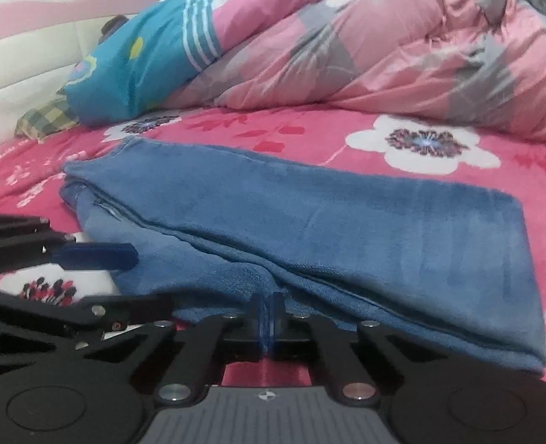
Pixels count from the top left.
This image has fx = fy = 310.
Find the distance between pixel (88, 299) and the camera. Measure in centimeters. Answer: 12.9 centimeters
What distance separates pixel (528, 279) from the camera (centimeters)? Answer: 13.9 centimeters
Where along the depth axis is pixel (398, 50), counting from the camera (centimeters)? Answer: 52.5 centimeters
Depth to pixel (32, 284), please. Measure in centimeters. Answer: 21.0 centimeters
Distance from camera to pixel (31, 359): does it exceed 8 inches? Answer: no
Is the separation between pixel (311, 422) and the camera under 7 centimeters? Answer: yes
